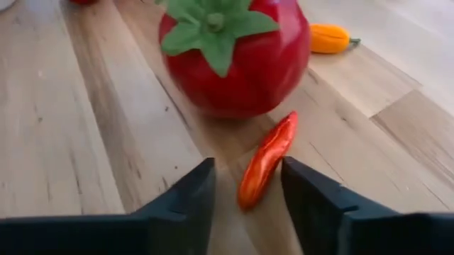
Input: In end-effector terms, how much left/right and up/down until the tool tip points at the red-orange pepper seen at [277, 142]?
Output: 1.2 cm to the right, then 1.0 cm up.
